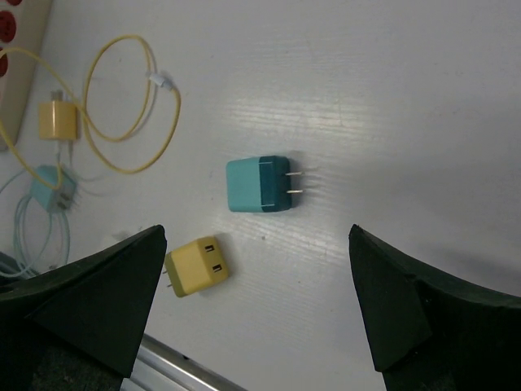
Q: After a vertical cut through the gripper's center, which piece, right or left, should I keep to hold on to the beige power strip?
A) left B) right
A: A
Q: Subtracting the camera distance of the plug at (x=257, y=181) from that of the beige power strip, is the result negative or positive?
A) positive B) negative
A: A
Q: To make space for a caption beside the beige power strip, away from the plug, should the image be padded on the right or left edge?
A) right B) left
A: B
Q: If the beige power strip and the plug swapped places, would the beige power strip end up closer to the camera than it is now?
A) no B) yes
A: B
